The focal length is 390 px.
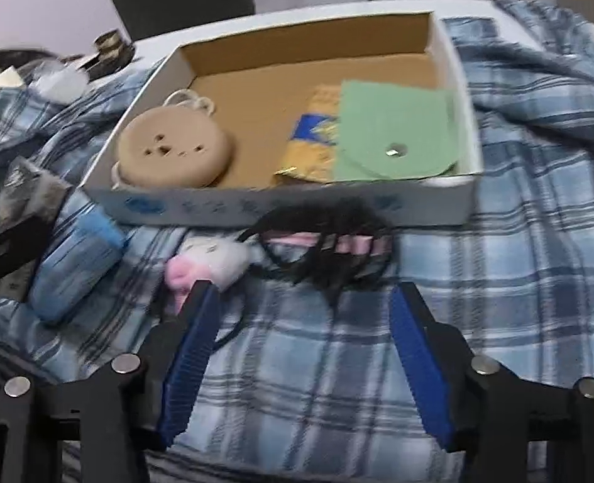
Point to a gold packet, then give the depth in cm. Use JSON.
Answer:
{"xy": [311, 141], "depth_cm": 23.2}

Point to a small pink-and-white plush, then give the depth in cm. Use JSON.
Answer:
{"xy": [207, 267], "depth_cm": 19.0}

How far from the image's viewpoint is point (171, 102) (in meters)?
0.298

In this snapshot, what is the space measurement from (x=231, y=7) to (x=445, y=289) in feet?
3.886

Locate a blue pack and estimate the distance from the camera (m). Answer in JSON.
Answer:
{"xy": [78, 264], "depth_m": 0.213}

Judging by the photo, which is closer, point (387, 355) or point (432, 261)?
point (387, 355)

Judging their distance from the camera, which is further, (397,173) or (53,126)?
(53,126)

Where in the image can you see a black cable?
(327, 248)

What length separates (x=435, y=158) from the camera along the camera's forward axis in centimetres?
20.9

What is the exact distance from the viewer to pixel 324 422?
0.158m

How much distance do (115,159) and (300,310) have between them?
6.90 inches

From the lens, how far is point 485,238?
0.623 feet

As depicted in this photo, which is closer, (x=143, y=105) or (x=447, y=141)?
(x=447, y=141)

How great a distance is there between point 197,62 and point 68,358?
11.14 inches

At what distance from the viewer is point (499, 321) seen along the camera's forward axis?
0.163m

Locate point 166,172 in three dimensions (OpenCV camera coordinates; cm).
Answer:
(-8.5, -4.3, 23.8)

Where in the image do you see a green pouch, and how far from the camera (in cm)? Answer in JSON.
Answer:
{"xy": [396, 135], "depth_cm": 21.5}

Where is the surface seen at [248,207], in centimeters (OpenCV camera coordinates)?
(-2.6, -1.8, 20.9)

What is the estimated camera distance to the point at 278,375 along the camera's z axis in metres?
0.174

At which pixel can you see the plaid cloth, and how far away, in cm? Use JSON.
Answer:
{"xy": [584, 242], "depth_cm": 16.9}

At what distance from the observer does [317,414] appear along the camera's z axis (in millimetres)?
161

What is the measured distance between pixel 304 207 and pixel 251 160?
8.3 centimetres

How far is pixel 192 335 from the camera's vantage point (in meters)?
0.093
